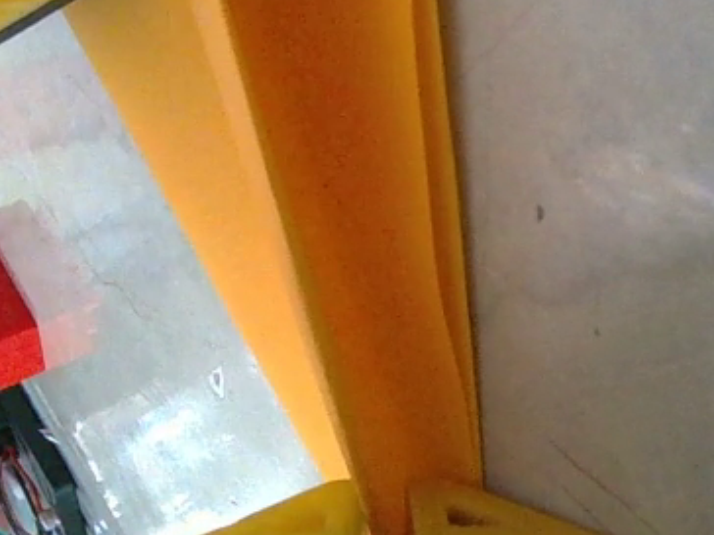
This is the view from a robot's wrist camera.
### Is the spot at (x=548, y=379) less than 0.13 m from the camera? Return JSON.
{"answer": true}

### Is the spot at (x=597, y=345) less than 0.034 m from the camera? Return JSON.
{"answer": false}

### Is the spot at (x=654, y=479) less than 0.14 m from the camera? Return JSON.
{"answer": true}

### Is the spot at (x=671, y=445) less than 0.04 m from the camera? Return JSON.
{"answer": false}

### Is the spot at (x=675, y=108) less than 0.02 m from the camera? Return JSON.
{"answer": false}

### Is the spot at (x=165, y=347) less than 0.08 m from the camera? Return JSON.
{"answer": false}

